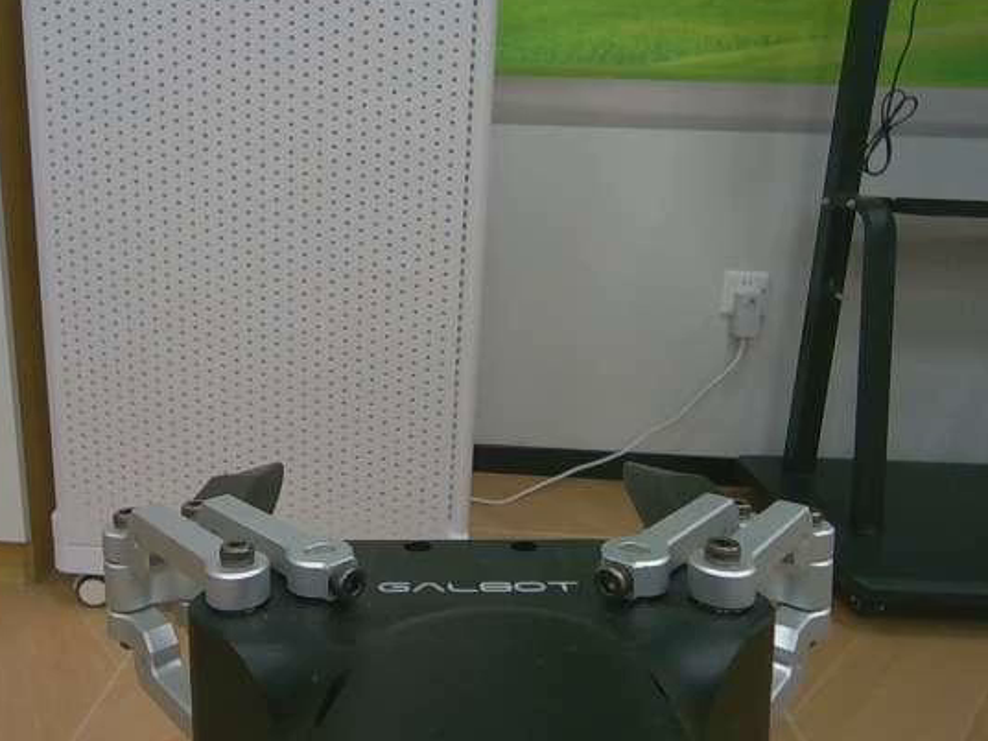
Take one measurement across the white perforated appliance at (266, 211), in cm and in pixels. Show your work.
True size ≈ 53.9 cm
Opposite edges: (37, 211), (482, 211)
Size in pixels = 482 − 37 = 445 px
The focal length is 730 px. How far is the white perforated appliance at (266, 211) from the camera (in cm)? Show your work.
Distance from the camera = focal length × true size ÷ size in pixels = 730 × 53.9 ÷ 445 = 88.4 cm
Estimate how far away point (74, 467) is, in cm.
94.5
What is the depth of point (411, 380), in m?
0.89
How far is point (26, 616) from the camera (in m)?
0.96
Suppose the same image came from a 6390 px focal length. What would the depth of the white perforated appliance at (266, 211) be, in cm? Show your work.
Distance from the camera = focal length × true size ÷ size in pixels = 6390 × 53.9 ÷ 445 = 774.0 cm
